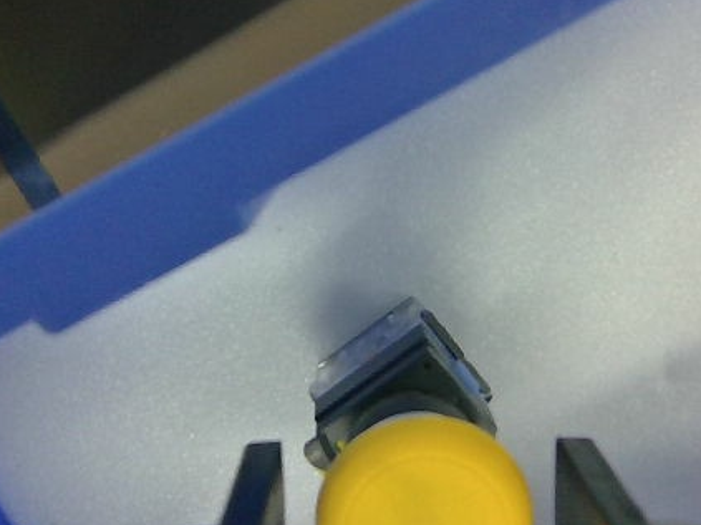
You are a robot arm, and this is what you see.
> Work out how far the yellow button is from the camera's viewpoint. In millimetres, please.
~125 mm
